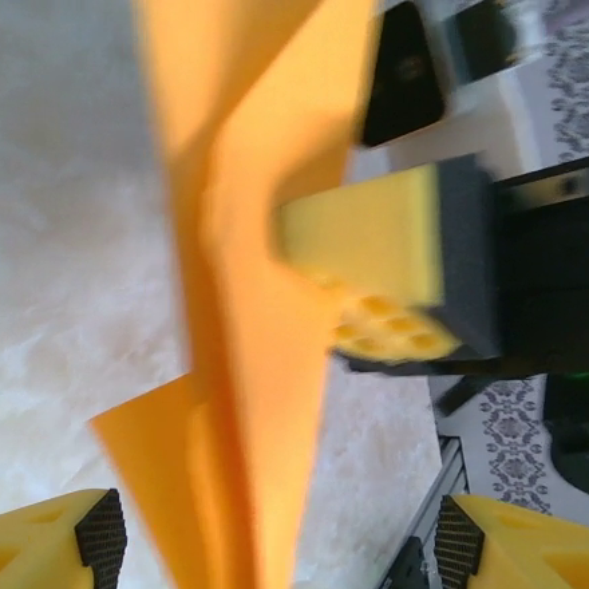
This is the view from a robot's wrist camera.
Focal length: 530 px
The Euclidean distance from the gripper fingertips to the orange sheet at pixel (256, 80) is 9.3 centimetres.
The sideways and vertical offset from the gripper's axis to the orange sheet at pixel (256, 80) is 0.6 centimetres left and 7.0 centimetres up.
